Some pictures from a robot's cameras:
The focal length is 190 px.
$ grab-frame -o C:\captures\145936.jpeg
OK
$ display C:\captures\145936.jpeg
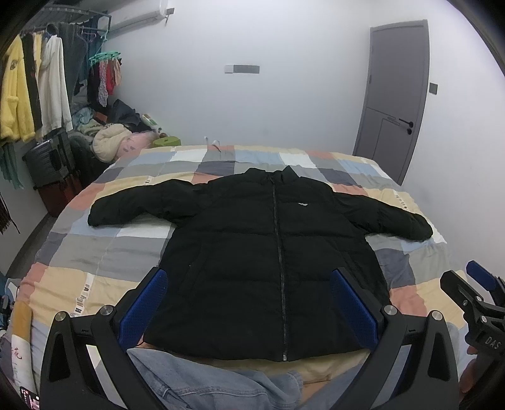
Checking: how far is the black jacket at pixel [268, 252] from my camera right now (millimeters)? Around 478 mm.
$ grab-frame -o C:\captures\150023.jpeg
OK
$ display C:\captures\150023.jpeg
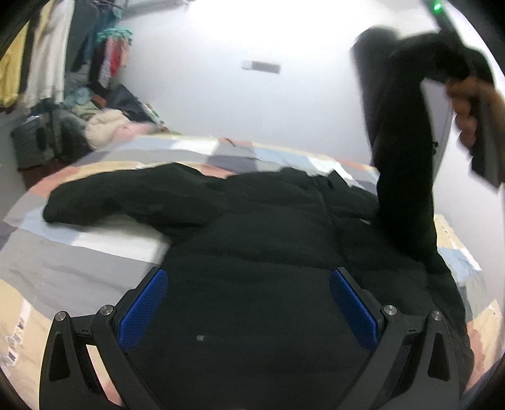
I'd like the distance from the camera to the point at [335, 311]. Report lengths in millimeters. Around 206 mm.
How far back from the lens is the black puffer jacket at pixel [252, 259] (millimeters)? Around 279 mm.
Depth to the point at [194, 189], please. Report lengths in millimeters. Around 349 mm.
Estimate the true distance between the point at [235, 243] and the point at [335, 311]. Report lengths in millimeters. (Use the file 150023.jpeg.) Around 183 mm.
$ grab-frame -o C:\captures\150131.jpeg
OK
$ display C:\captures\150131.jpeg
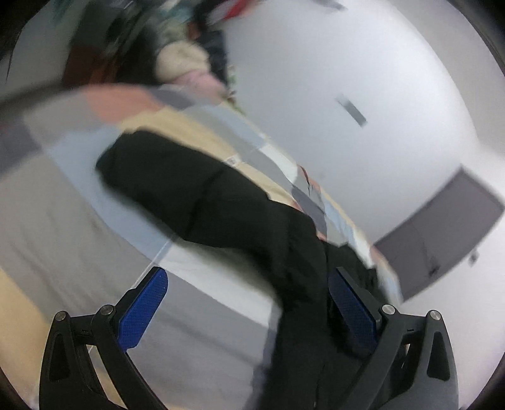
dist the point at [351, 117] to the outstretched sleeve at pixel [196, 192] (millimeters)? Around 1775 mm.
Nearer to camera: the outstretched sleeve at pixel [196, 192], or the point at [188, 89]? The outstretched sleeve at pixel [196, 192].
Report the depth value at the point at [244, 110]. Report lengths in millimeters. Around 1638 mm.
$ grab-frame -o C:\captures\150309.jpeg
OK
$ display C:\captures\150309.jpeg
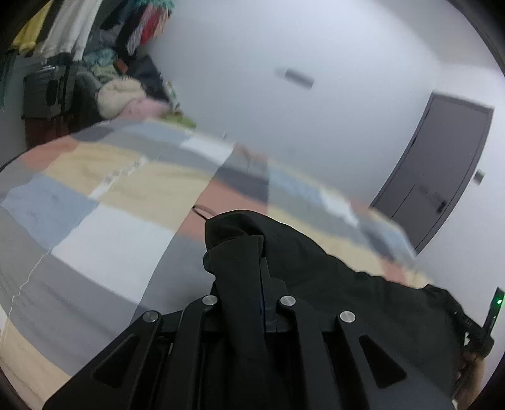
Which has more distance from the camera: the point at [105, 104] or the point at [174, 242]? The point at [105, 104].
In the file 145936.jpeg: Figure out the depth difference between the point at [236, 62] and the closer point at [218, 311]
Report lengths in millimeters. Around 1170 mm.
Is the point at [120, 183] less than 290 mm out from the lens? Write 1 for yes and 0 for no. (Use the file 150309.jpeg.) 0
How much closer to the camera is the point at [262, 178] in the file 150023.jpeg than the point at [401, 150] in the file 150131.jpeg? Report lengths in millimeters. 944 mm.
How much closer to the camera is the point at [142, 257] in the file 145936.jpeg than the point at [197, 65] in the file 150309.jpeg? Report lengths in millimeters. 849 mm.
